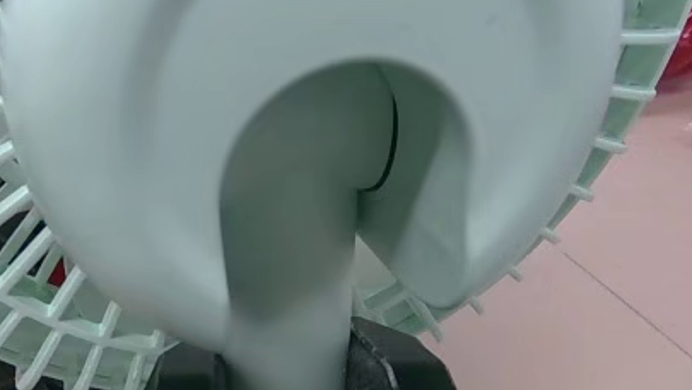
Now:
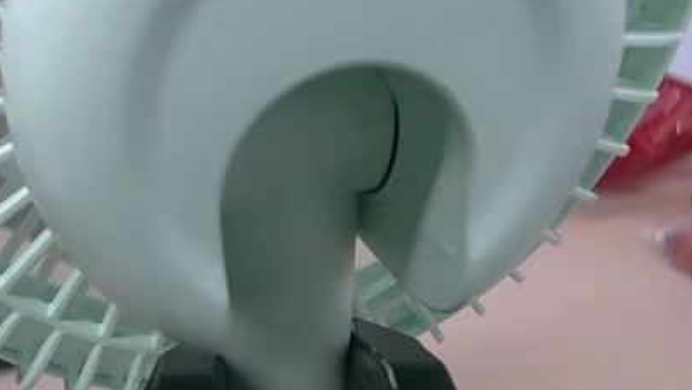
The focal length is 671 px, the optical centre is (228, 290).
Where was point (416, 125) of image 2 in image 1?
on the gripper
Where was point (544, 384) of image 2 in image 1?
[585, 282]
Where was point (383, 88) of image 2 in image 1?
on the gripper
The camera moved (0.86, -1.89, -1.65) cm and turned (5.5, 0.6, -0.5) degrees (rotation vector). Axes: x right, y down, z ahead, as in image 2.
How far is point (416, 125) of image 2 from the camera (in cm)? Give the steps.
In image 1: it moves with the camera, so can't triangulate
Depth by eye ≈ 6.2 cm
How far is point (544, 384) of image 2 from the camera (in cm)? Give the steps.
In image 1: (585, 282)
Lens distortion: small
With the camera's turn undone = (585, 282) rotated by (-5.5, -0.6, 0.5) degrees = (577, 349)
Disparity in y = 349 − 384 = -35 px
Pixels from centre = 349 − 290 = 59 px
Depth = (focal length × move down − pixels from centre × move ahead) ÷ disparity = (671 × (-1.89) − 59 × (-1.65)) ÷ (-35) = (-1268.19 − (-97.35)) ÷ (-35) = -1170.84 ÷ (-35) = 33.5 cm
